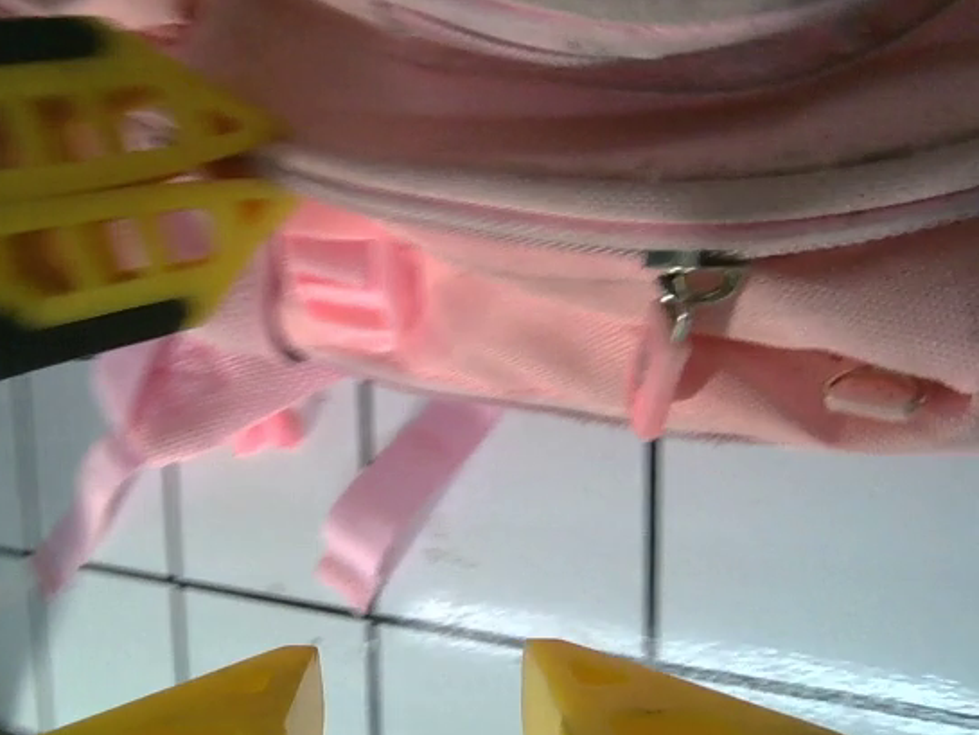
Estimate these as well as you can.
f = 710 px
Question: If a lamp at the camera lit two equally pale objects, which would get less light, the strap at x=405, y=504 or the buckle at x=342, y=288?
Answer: the strap

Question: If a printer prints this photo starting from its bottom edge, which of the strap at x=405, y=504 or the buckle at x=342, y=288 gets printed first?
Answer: the strap

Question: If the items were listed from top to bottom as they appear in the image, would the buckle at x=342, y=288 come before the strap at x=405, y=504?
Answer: yes

